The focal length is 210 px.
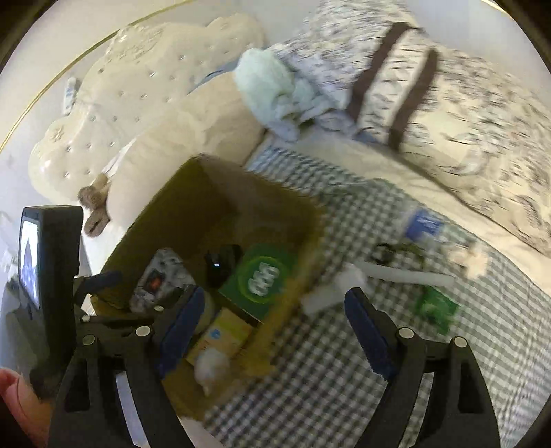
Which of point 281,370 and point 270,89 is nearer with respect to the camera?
point 281,370

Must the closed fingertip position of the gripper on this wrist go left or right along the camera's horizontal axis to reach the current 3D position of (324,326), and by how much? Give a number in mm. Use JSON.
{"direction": "right", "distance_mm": 71}

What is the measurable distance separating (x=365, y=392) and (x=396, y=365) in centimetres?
25.3

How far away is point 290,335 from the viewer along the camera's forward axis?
0.948 feet

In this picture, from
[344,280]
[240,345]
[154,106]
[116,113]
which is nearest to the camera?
[240,345]

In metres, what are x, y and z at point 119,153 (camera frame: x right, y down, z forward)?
(-0.713, -0.356, 0.726)

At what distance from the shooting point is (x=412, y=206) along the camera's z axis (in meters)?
0.29

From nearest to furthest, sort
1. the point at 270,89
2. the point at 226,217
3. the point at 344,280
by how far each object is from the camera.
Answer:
the point at 344,280 < the point at 226,217 < the point at 270,89

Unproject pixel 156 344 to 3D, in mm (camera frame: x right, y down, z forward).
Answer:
(-45, 43, 63)

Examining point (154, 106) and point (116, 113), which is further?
point (154, 106)

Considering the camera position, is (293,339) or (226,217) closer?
(293,339)

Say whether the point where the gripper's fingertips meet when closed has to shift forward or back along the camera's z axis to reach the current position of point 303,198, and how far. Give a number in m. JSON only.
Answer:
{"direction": "forward", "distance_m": 0.100}

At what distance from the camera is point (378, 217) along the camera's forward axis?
0.35 meters

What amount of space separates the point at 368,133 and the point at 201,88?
0.51 meters

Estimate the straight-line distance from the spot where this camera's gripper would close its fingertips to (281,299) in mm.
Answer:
62

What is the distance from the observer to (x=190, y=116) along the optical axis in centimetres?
45.8

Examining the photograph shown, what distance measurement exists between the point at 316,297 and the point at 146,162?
446mm

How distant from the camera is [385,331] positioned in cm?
7.3

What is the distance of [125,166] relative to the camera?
0.41 meters

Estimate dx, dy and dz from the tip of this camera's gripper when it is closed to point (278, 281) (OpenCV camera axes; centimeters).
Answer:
(0.2, 2.4, 12.4)

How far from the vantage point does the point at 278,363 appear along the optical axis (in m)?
0.27

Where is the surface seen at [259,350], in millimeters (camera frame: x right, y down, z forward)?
(-15, 108, 170)

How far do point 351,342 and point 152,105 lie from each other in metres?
1.19

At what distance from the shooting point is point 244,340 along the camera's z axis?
253 millimetres

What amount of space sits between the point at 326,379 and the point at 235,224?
12.13 inches

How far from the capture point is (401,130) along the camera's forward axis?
0.30 m

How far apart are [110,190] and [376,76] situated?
0.69 metres
